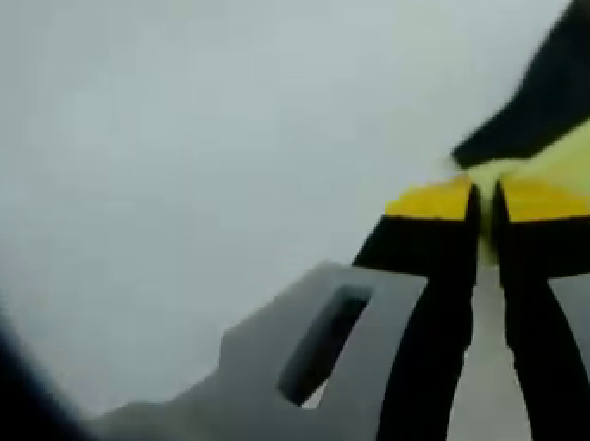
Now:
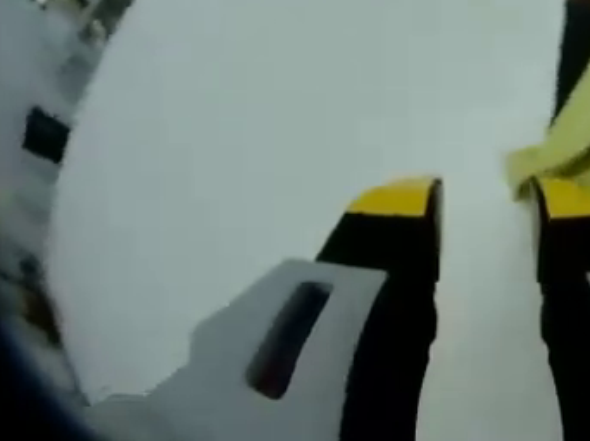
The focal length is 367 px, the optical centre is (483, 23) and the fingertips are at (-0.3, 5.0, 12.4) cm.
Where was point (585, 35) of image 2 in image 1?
[577, 44]
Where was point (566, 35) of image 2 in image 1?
[557, 28]
